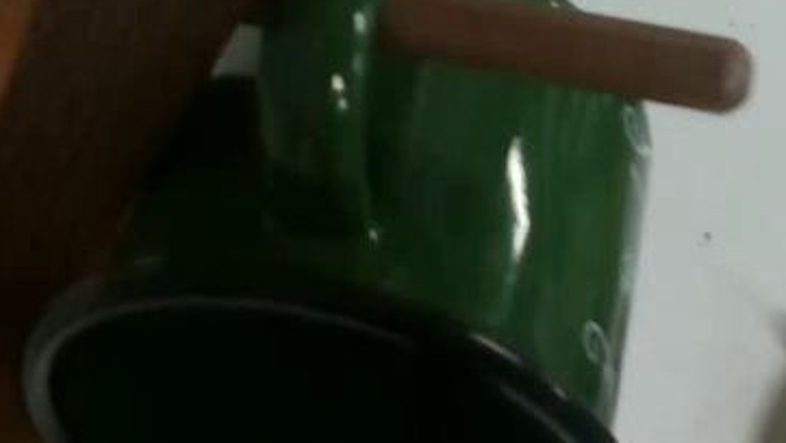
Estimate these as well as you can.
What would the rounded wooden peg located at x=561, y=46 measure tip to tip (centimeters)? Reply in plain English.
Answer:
Physically, the rounded wooden peg located at x=561, y=46 is about 4.6 cm in length.
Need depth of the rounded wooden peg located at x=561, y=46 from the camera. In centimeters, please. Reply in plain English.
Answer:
The depth at the rounded wooden peg located at x=561, y=46 is 15.8 cm.
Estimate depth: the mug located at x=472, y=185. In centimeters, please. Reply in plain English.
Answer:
The range from the camera to the mug located at x=472, y=185 is 18.2 cm.
